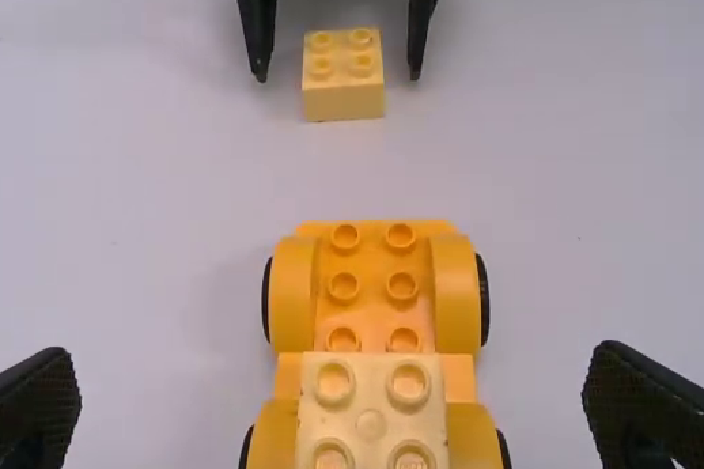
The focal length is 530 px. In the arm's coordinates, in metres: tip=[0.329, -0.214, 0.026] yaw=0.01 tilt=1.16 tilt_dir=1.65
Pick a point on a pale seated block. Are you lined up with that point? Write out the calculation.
Pale seated block: at (371, 461)
Where the gripper would land if lowered straight down: (349, 411)
Gap right in the image ≈ 0.004 m
Gap up in the image ≈ -0.009 m
Image right, in the arm's axes = (cos(yaw), sin(yaw)) = (cos(0.01), sin(0.01)) = (1.000, 0.010)
Image up, in the arm's axes = (-sin(yaw), cos(yaw)) = (-0.010, 1.000)
Move = gap right × image right + gap up × image up = 0.004 × (1.000, 0.010) + (-0.009) × (-0.010, 1.000) = (0.004, -0.009) m
Goal = tip + move = (0.329, -0.214) + (0.004, -0.009) = (0.333, -0.223) m
Length of the move = √(0.004² + (-0.009)²) = 0.010 m
Lined up (within 0.02 m)? 0.010 < 0.02, so yes
